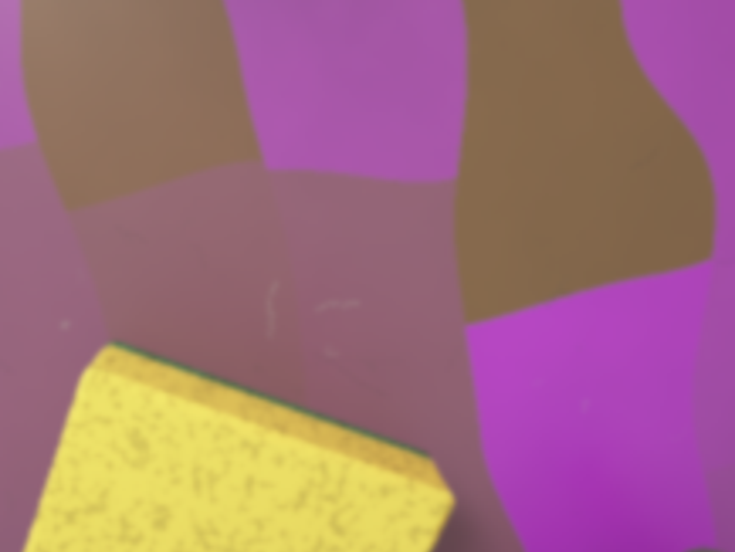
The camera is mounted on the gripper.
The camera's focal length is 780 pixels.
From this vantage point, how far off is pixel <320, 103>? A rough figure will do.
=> Roughly 0.21 m.
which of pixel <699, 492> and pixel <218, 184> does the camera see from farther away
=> The more distant is pixel <699, 492>.
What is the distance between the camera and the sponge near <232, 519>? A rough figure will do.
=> Close to 0.19 m.
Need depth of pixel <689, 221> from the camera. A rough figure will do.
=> Pixel <689, 221> sits about 0.23 m away.
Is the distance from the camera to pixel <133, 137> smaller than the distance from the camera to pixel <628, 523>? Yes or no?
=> Yes
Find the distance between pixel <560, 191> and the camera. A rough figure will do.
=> Estimated at 0.22 m.
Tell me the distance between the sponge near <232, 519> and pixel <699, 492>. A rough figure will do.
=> Around 0.14 m.
